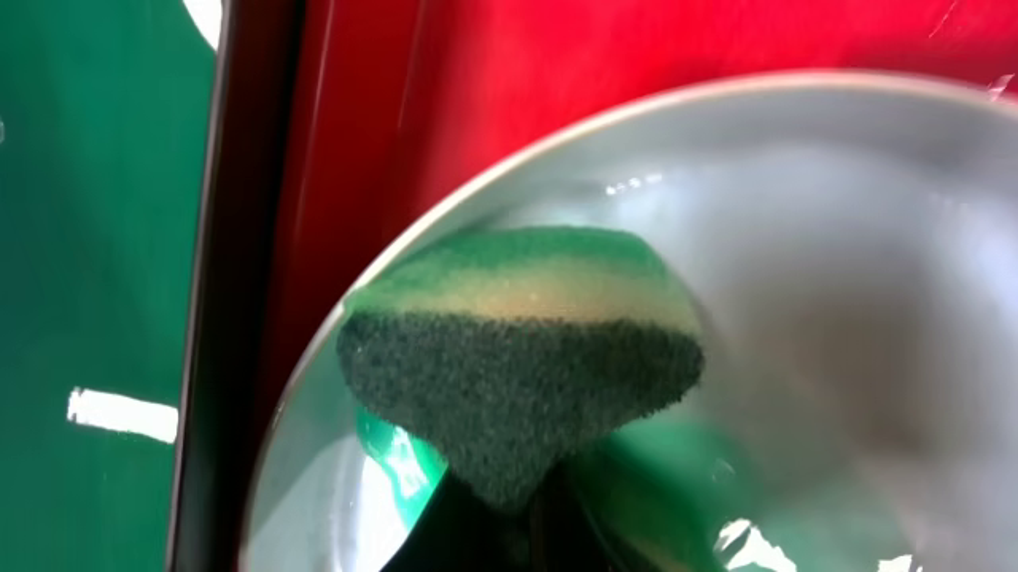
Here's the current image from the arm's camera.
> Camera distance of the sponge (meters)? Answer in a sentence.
The estimated depth of the sponge from the camera is 0.070 m.
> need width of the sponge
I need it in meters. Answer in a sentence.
The real-world width of the sponge is close to 0.048 m.
